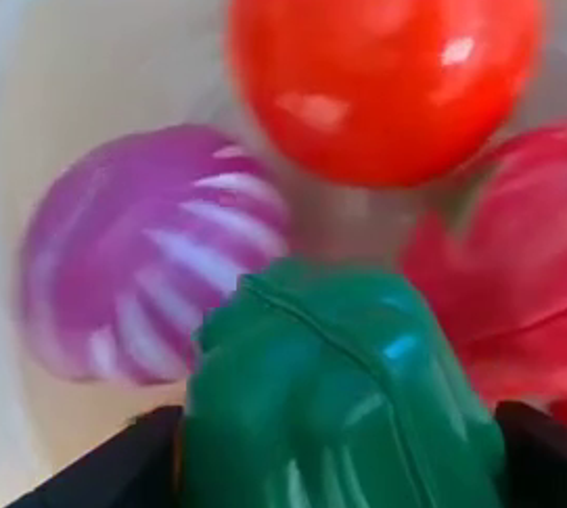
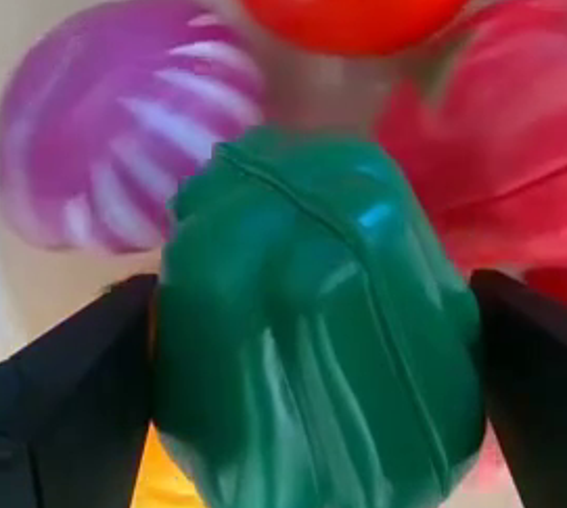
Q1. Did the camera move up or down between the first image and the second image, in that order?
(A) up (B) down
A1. (B) down

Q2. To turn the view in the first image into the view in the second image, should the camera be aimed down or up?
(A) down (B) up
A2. (A) down

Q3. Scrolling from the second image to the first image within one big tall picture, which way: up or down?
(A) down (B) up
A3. (B) up

